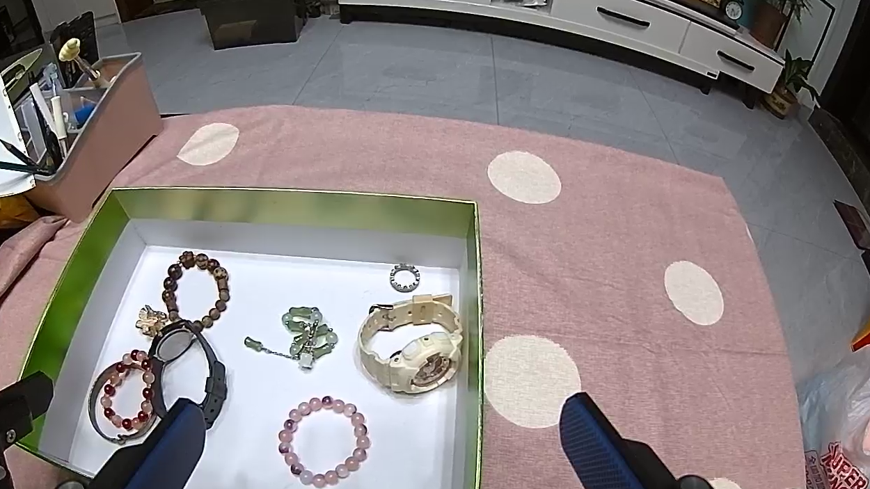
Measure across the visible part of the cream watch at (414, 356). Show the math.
Actual size ≈ 6.1 cm
Edges: (401, 302), (423, 392)
Apparent size = √((423 − 401)² + (392 − 302)²) = 93 px
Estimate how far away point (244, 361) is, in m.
0.28
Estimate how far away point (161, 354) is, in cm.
26.4
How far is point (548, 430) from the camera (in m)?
0.25
